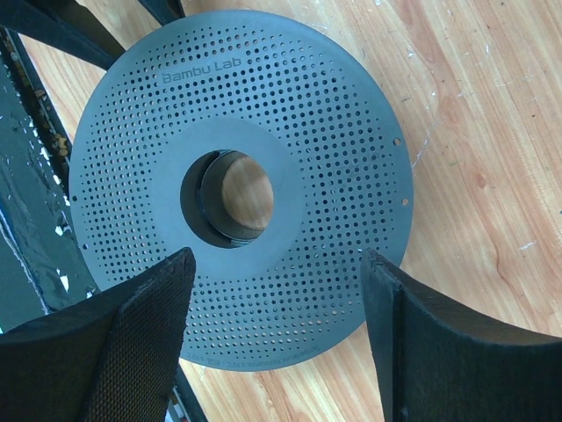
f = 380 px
Q: In this image, which is closer: the surface at x=135, y=215 or the surface at x=61, y=253?
A: surface at x=135, y=215
Q: How far does the camera sit from the surface at x=101, y=297, in cm?
A: 9.5
Q: Measure the straight-line distance from the surface at x=428, y=185 to the surface at x=504, y=131. Use cm.
A: 5.6
Q: I want to know how far the surface at x=504, y=131 is from the camera. Use cm.
A: 23.3
Q: What is the range offset of the surface at x=428, y=185 behind the surface at x=209, y=65, in cm?
A: 4.5
